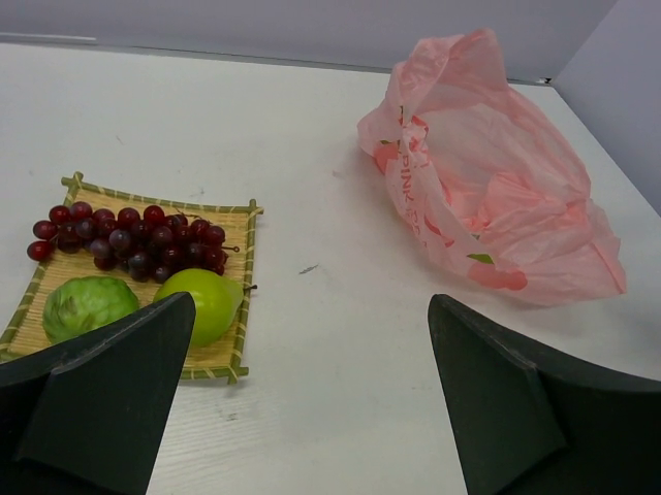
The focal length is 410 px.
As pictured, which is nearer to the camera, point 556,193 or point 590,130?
point 556,193

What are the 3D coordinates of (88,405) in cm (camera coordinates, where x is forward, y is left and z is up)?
(8.4, 5.0, -3.2)

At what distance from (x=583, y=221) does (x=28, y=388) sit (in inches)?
22.17

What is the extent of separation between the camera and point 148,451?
0.112 m

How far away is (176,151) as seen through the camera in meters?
0.536

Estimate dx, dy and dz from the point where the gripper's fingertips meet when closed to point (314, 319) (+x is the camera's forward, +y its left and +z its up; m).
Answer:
(0.303, 0.007, -0.056)

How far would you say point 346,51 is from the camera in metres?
0.759

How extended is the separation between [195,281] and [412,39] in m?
0.671

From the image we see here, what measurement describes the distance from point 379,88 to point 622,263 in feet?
1.664

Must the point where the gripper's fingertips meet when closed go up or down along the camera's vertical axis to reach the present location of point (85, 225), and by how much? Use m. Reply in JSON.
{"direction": "up", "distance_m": 0.045}

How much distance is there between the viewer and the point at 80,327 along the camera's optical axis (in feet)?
1.041

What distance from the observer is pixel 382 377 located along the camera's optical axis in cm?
43.4

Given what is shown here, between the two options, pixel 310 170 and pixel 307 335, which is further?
pixel 310 170

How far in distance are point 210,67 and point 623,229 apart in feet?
2.467

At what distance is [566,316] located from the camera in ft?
1.799

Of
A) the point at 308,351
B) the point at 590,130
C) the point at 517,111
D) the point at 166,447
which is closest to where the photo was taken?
the point at 166,447

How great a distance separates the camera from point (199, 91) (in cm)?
61.5

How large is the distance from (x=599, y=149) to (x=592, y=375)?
0.945 m

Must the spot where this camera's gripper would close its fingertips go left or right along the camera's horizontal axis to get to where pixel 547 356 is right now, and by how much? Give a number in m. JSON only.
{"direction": "right", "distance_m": 0.053}

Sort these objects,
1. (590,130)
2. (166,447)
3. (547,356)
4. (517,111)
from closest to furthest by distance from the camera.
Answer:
(547,356)
(166,447)
(517,111)
(590,130)

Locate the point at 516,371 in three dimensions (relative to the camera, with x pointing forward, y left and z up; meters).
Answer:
(0.080, -0.038, -0.024)

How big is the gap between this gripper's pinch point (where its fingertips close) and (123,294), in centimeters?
25.8

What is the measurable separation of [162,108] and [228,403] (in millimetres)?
425

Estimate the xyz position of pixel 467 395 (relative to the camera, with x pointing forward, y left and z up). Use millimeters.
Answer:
(109, -38, -38)

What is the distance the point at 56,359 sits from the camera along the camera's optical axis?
82 mm

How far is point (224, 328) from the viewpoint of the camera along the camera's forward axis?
0.361 m

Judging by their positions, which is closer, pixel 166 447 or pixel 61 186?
pixel 166 447
